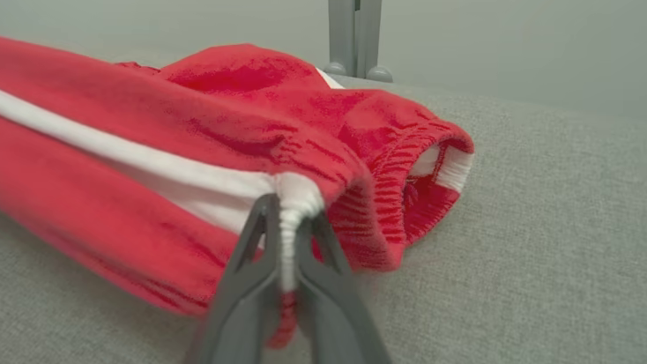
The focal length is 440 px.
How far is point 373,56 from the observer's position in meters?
0.665

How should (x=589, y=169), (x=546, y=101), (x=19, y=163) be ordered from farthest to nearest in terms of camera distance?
(x=546, y=101) > (x=589, y=169) > (x=19, y=163)

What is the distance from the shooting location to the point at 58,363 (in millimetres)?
176

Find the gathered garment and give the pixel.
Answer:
(79, 155)

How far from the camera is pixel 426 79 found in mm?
656

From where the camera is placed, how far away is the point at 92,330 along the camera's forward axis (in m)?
0.187

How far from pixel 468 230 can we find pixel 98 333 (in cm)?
18.4

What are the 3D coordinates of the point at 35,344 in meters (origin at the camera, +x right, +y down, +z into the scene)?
(-0.128, 0.073, 0.182)

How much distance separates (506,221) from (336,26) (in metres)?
0.495

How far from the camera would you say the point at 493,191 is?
25.5 cm

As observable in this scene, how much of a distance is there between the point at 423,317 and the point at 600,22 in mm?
505

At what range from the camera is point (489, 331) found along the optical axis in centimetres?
18.9

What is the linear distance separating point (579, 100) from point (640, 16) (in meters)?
0.115

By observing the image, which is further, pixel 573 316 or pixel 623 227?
pixel 623 227

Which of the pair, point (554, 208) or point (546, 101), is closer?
point (554, 208)

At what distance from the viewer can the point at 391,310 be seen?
19.5cm

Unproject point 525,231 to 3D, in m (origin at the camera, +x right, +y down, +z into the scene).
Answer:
(0.101, 0.025, 0.231)

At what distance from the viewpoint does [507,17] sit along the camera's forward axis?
56.6 cm
